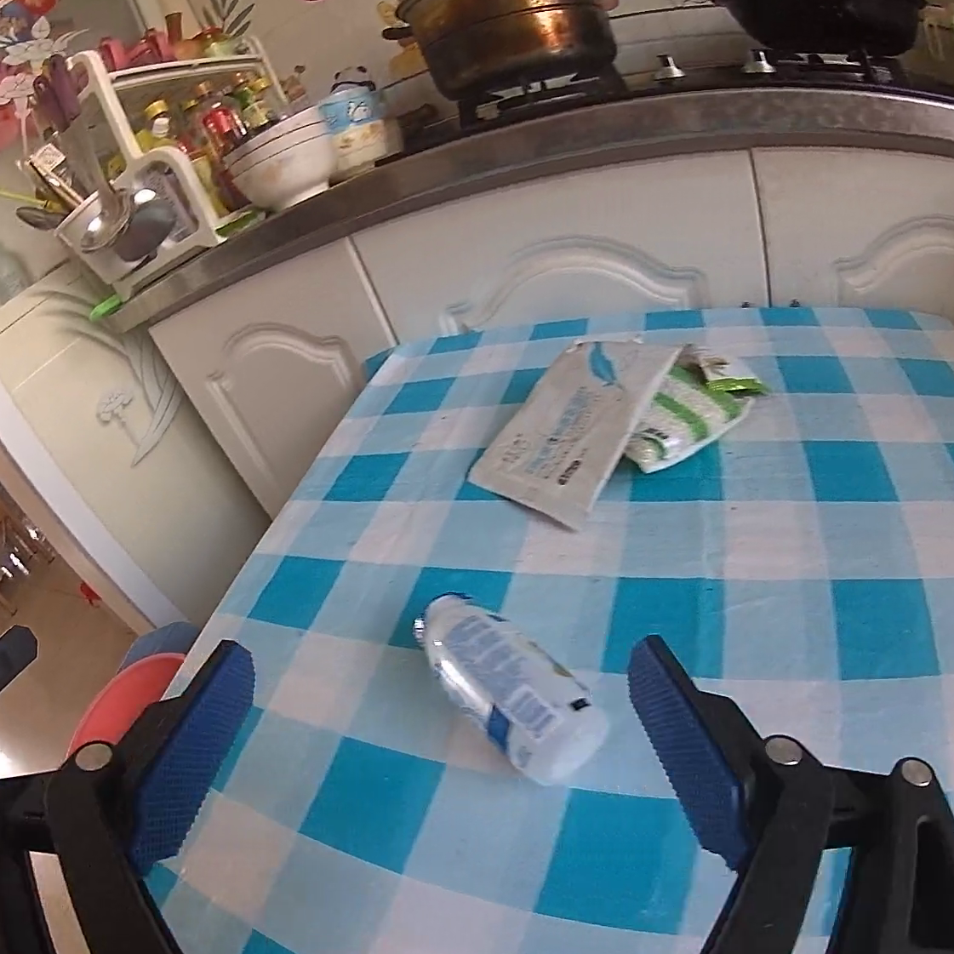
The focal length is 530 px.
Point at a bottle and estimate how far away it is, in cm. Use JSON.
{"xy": [539, 715], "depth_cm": 17.7}
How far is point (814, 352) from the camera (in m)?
0.336
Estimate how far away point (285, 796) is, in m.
0.221
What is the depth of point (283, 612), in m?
0.320
